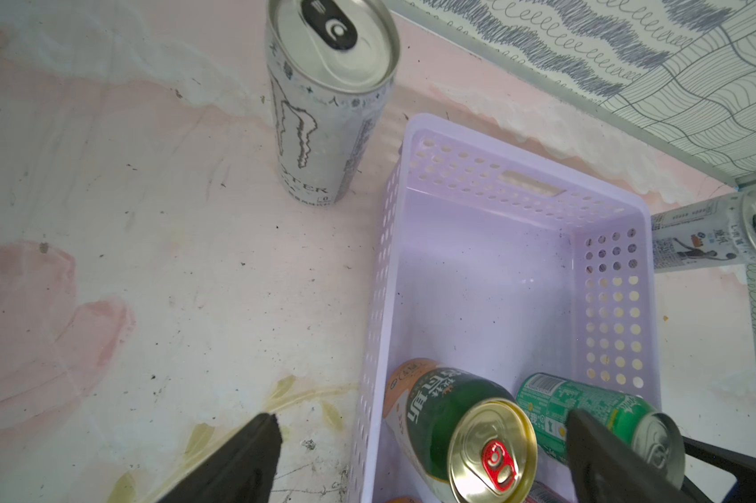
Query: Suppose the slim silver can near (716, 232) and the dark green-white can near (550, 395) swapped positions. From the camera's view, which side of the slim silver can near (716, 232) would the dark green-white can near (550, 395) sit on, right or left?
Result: Right.
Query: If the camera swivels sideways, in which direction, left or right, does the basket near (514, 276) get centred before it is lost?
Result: Right.
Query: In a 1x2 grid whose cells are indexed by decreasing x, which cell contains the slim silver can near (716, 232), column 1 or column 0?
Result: Column 0.
